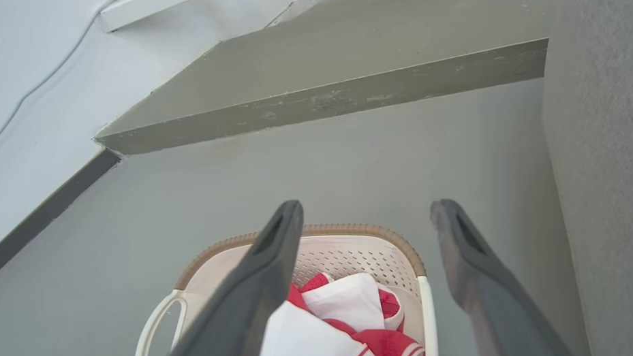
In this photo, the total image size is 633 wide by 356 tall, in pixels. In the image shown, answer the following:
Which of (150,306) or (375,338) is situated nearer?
(375,338)

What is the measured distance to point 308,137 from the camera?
25.37 inches

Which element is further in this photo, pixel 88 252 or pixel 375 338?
pixel 88 252

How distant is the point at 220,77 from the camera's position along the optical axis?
2.512ft

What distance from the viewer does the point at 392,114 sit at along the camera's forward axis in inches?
23.01

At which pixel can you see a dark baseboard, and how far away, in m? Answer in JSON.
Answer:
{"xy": [37, 212], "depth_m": 0.857}

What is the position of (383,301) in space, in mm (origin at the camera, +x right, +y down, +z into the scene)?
(83, 150, 398)

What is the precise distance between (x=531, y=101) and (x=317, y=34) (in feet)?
1.417

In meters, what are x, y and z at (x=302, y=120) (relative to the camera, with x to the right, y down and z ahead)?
(-0.024, -0.115, 0.671)

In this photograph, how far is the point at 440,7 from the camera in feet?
1.897

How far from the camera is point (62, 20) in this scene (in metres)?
0.689

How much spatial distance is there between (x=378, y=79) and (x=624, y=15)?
0.400 meters

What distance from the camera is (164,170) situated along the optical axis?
78.7cm

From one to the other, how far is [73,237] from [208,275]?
1.852 ft

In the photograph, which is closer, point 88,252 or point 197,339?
point 197,339

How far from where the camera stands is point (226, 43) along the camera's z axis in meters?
0.844

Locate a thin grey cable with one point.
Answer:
(54, 73)

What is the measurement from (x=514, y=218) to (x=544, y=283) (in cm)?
8.7

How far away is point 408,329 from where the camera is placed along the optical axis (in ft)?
1.245
